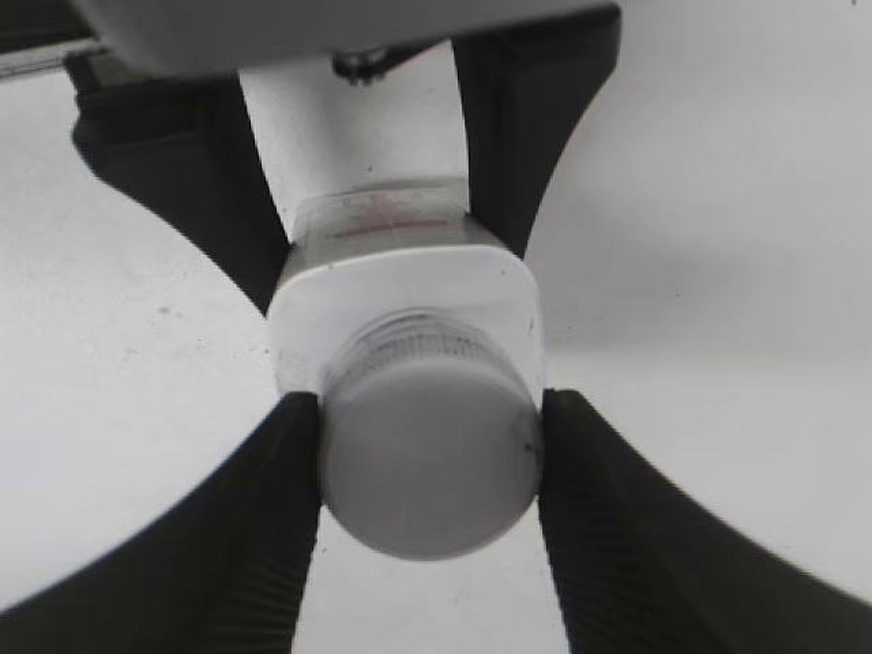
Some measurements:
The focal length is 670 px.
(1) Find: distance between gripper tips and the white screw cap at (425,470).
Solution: approximately 8mm
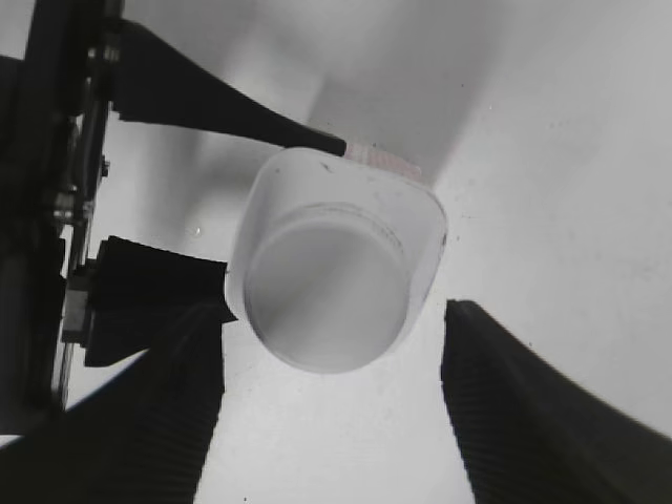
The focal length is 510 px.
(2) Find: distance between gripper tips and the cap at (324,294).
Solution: approximately 12mm
